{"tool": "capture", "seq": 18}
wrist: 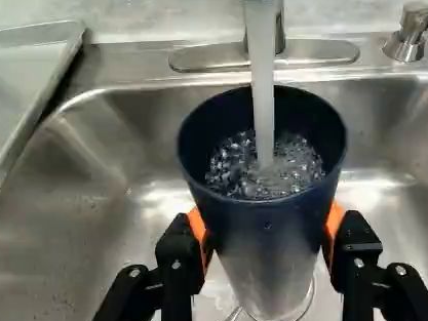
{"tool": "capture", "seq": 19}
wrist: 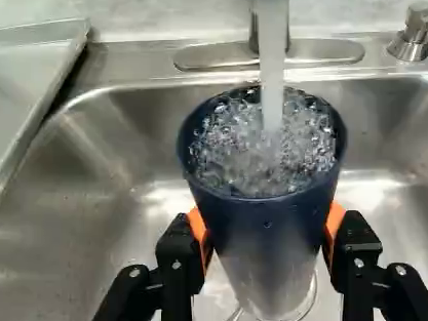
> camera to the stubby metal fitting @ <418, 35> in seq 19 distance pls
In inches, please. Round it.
10 inches.
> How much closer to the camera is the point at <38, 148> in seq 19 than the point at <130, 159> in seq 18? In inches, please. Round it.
5 inches.
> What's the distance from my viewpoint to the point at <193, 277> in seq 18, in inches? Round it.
5 inches.
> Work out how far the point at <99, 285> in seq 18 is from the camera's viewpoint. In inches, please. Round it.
15 inches.
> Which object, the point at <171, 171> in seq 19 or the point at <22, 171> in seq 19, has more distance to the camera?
The point at <171, 171> in seq 19.
